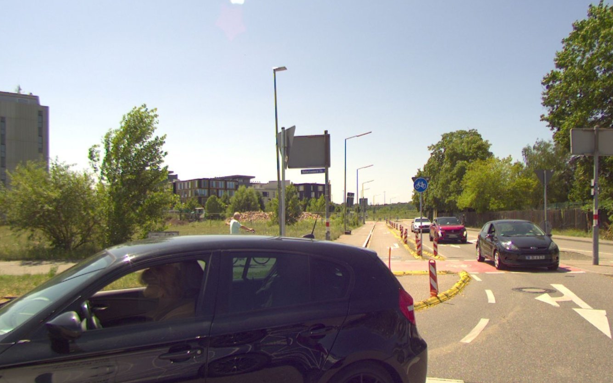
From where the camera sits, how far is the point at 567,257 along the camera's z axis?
16139mm

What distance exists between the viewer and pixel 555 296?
8.75 metres

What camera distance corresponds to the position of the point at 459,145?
6467 centimetres

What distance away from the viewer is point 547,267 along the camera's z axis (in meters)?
13.3

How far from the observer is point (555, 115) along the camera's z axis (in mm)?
43188

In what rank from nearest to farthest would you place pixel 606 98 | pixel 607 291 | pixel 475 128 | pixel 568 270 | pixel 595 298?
pixel 595 298, pixel 607 291, pixel 568 270, pixel 606 98, pixel 475 128

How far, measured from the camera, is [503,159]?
58446 mm

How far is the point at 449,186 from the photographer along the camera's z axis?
68.1m

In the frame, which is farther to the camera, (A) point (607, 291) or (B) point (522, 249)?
(B) point (522, 249)

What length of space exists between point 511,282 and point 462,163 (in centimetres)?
5394

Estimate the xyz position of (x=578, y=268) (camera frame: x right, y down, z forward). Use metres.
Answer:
(7.68, 2.10, 12.91)

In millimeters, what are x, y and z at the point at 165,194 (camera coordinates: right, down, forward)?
(-5799, 149, 18626)

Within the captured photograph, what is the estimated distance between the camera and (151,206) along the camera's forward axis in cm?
1952

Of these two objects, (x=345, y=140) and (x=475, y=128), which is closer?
(x=345, y=140)

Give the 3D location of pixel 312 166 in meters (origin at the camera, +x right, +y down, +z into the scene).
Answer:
(0.20, -0.82, 15.78)

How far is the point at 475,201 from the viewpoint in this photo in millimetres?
55299

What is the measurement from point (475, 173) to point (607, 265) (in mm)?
43938

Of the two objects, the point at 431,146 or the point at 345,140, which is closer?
the point at 345,140

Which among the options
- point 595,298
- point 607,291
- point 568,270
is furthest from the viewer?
point 568,270

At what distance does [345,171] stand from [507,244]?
28045 millimetres

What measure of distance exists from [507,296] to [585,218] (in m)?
30.5

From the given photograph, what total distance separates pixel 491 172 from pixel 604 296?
48.2 metres

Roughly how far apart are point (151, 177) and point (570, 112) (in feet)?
139
